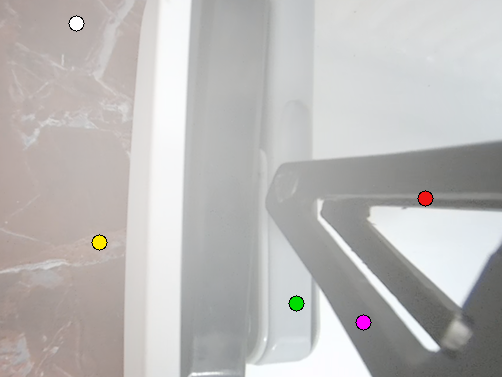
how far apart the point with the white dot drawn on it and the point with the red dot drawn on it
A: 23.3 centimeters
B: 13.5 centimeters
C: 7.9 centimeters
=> B
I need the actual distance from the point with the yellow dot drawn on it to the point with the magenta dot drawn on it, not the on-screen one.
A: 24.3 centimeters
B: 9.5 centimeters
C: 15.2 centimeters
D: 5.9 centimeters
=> B
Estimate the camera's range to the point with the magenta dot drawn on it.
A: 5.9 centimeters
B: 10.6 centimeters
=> B
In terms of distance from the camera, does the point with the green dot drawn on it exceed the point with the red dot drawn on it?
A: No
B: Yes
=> B
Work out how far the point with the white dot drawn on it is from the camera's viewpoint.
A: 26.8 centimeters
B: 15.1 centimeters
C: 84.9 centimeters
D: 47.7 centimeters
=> B
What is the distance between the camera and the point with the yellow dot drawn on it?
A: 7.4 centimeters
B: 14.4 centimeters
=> B
